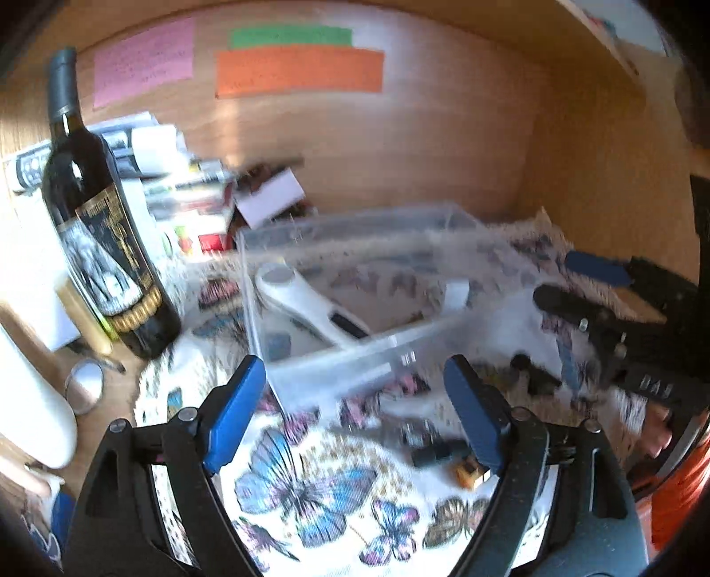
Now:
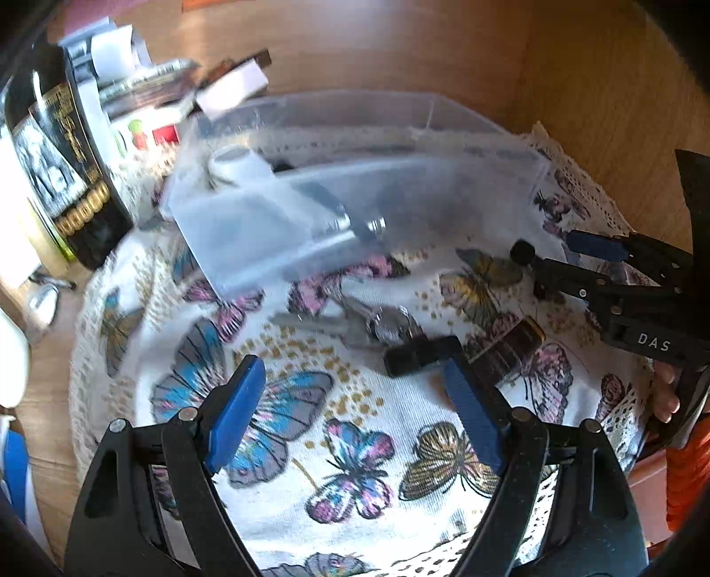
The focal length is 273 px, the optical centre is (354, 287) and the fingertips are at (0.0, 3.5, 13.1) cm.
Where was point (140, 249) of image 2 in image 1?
[198, 356]
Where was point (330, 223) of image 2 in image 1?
[370, 355]
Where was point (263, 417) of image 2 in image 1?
[327, 499]
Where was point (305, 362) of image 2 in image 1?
[356, 461]
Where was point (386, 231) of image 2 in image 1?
[415, 361]
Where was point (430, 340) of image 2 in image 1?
[445, 441]
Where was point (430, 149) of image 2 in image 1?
[446, 254]
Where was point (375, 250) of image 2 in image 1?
[405, 372]
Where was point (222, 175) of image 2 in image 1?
[271, 295]
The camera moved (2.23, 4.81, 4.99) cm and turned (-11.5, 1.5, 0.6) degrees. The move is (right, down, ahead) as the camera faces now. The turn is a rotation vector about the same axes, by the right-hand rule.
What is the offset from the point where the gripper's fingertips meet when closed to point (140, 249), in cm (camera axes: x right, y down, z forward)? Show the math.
Same point in image 1: (198, 356)
Lens distortion: too large to triangulate
Depth ~ 16.1 cm
Right of the camera ~ -16.6 cm
Down from the camera ~ -2.9 cm
Offset = (right, down, depth) - fingertips = (-16.6, -2.9, 16.1) - (0.0, 3.5, 13.1) = (-16.6, -6.4, 3.0) cm
Between the fingers? no
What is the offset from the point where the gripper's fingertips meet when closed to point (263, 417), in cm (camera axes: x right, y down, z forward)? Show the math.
Same point in image 1: (327, 499)
Lens distortion: too large to triangulate
Depth ~ 11.2 cm
Right of the camera ~ -4.3 cm
Down from the camera ~ 6.1 cm
Offset = (right, down, depth) - fingertips = (-4.3, 6.1, 11.2) - (0.0, 3.5, 13.1) = (-4.3, 2.6, -1.9) cm
Between the fingers? no
